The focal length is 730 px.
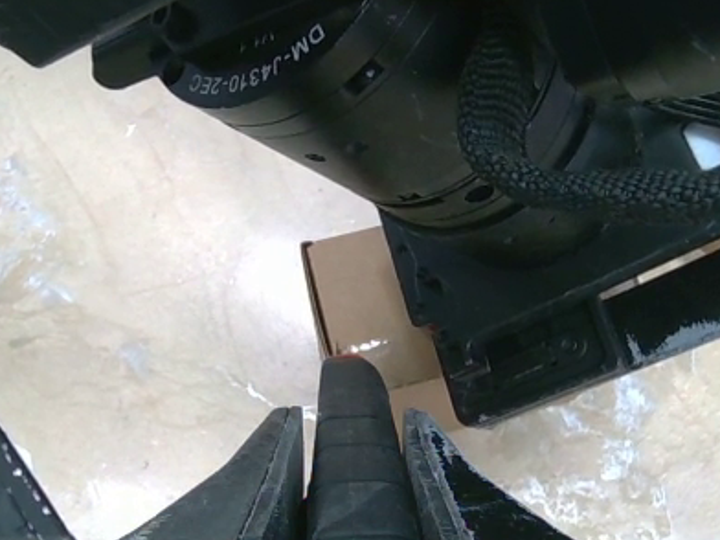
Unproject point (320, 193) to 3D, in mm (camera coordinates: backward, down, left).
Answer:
(-388, -40, 21)

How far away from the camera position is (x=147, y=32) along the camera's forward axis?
11.7 centimetres

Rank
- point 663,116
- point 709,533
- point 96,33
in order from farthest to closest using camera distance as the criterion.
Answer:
point 709,533, point 663,116, point 96,33

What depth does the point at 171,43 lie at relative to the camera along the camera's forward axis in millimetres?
111

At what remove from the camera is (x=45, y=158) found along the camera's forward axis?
404 mm

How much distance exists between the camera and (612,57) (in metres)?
0.092

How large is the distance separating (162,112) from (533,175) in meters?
0.346

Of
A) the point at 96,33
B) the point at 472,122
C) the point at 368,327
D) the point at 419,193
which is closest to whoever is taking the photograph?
the point at 96,33

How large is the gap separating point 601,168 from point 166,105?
31.1 centimetres

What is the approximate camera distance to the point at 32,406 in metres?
0.343

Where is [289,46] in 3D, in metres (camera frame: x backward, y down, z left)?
(-0.103, -0.031, 0.010)

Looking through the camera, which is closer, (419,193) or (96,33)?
(96,33)

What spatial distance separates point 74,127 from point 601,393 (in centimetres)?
31.6

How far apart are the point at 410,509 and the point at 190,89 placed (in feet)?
0.239

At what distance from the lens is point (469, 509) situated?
0.292 feet

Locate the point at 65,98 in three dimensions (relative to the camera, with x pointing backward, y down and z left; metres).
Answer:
(-0.421, -0.097, 0.168)

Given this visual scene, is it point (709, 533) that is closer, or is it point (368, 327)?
point (368, 327)

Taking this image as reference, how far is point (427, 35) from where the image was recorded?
0.343 ft

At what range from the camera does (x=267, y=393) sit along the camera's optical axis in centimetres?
34.3

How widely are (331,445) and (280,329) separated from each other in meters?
0.237

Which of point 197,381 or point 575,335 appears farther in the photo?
point 197,381

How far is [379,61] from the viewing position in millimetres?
104

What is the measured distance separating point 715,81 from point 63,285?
0.340 meters
